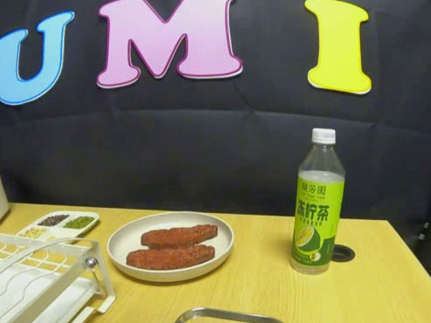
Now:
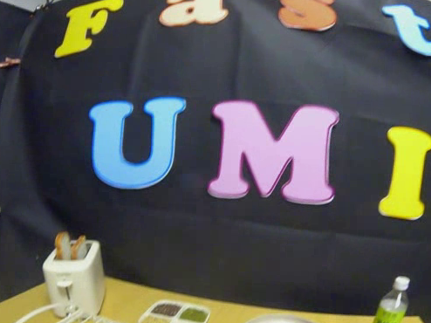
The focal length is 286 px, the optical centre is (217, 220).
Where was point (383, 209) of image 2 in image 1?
[314, 80]
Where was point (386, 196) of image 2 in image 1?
[315, 67]
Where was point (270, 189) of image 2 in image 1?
[163, 69]
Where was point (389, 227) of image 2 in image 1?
[328, 105]
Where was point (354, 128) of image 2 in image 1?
[262, 4]
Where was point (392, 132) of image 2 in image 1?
[310, 2]
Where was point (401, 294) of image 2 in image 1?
[327, 153]
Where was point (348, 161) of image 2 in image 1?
[258, 34]
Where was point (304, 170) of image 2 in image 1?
[202, 44]
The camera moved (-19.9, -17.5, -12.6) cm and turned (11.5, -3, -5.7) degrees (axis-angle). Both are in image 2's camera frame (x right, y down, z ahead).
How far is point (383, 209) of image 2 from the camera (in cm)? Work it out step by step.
Same point in image 1: (314, 80)
Lens distortion: too large to triangulate
Depth by eye: about 70.6 cm
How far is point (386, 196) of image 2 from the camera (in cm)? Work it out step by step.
Same point in image 1: (315, 67)
Lens distortion: too large to triangulate
Depth by eye: about 69.9 cm
